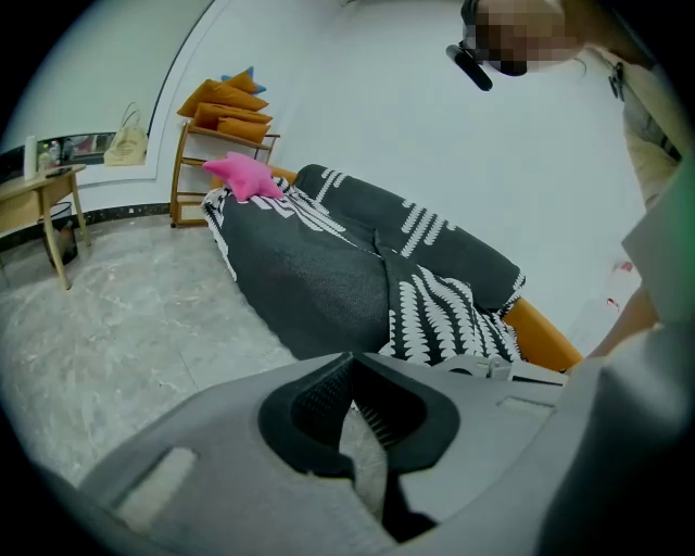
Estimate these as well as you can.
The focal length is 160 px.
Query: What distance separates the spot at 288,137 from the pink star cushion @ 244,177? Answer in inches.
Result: 37.9 inches
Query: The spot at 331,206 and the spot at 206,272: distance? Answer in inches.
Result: 30.5 inches
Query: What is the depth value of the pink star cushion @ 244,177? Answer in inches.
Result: 22.0 inches
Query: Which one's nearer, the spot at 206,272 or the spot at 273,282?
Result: The spot at 273,282
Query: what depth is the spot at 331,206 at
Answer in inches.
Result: 37.5 inches
